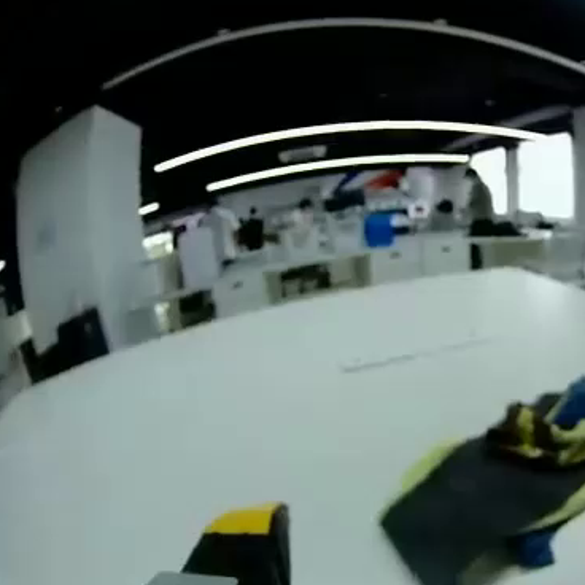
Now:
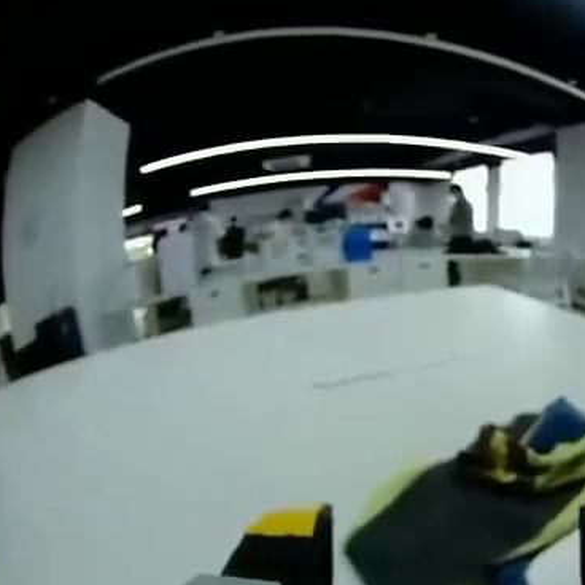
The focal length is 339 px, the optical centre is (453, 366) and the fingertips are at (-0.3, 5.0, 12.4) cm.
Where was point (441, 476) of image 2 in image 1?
[472, 452]
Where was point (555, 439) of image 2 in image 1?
[578, 416]
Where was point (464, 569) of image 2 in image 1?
[491, 540]
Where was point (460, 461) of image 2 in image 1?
[489, 438]
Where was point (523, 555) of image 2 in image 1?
[548, 526]
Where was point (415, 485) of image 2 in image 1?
[447, 461]
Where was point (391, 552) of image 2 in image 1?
[424, 524]
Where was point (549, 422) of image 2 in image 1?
[572, 400]
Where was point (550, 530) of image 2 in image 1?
[573, 503]
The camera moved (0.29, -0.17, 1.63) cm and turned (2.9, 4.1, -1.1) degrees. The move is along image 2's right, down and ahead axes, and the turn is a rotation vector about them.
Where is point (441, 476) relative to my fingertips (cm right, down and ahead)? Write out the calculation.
In image 1: (472, 452)
Lens distortion: small
Corrected for the turn = (472, 452) rotated by (-2.9, -4.1, 1.1) degrees = (446, 471)
Disparity in x = 446 − 441 = 5 px, too small to triangulate
Estimated depth ≈ 28.9 cm
Right of the camera ≈ -1.0 cm
Down from the camera ≈ 9.7 cm
From the fingertips = (right, down, depth) − fingertips = (-1.0, 9.7, 28.9) − (-0.3, 5.0, 12.4) = (-0.7, 4.7, 16.5) cm
Is that point where the fingertips would close? no
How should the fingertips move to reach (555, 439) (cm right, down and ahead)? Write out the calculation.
In image 1: (578, 416)
Lens distortion: small
Corrected for the turn = (578, 416) rotated by (-2.9, -4.1, 1.1) degrees = (551, 434)
Disparity in y = 434 − 439 = -5 px, too small to triangulate
Estimated depth ≈ 32.5 cm
Right of the camera ≈ 10.3 cm
Down from the camera ≈ 7.4 cm
From the fingertips = (right, down, depth) − fingertips = (10.3, 7.4, 32.5) − (-0.3, 5.0, 12.4) = (10.6, 2.4, 20.1) cm
Is that point where the fingertips would close? no
